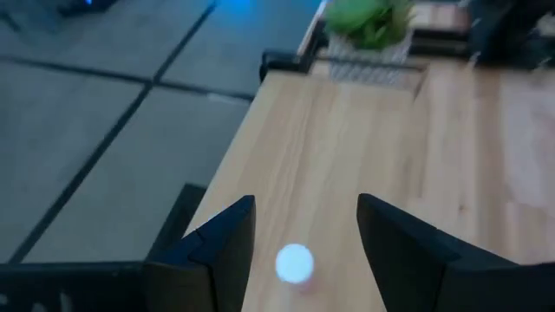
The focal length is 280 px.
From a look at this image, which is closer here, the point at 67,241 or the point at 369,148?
the point at 369,148

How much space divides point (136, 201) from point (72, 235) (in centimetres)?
33.7

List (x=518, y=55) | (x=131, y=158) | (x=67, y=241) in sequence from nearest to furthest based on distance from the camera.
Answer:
(x=518, y=55) → (x=67, y=241) → (x=131, y=158)

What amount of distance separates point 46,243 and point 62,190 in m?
0.292

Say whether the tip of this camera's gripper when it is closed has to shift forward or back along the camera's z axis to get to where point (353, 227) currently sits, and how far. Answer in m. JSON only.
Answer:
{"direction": "forward", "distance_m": 0.151}

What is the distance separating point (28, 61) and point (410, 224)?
10.283ft

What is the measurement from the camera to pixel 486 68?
0.527 metres

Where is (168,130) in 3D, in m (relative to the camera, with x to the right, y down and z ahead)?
(-0.648, -0.164, 1.626)

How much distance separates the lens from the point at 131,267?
3.5cm

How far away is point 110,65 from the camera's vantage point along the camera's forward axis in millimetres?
2050

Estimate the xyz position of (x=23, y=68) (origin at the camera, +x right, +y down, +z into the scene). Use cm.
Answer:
(-203.0, -71.8, 220.1)

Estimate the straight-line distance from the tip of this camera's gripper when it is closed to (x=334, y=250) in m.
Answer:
0.161

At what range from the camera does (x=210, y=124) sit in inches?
63.08

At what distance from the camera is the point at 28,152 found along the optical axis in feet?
5.597

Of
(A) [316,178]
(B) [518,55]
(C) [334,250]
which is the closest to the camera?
(C) [334,250]

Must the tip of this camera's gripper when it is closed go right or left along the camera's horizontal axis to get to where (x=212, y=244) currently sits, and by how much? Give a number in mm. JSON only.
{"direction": "left", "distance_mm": 26}

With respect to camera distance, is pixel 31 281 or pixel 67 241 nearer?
pixel 31 281

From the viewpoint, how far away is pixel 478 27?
54.3 centimetres

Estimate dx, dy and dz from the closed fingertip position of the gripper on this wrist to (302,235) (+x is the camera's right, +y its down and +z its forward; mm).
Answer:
(10, 53, 154)

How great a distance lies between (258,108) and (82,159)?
65.86 inches

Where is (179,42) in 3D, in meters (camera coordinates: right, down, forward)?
(-0.753, -0.868, 2.077)

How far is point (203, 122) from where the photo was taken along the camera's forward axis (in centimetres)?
161.5

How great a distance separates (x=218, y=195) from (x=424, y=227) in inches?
9.76

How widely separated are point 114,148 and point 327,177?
5.468 feet

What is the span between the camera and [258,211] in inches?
11.15

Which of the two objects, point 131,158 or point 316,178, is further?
point 131,158

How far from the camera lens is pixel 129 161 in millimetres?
1549
